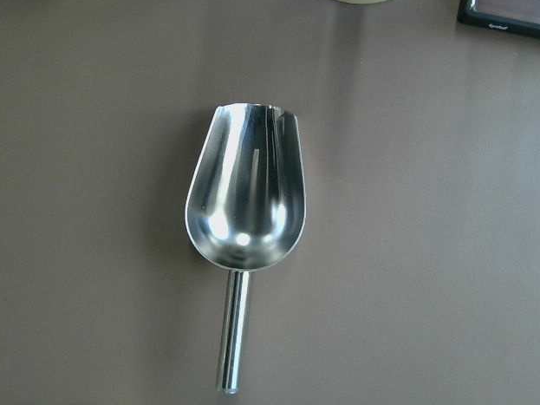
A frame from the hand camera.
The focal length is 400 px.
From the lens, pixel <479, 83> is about 35.7 cm away.
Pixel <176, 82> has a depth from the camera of 36.5 cm.
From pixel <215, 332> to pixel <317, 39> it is 28.2 cm.
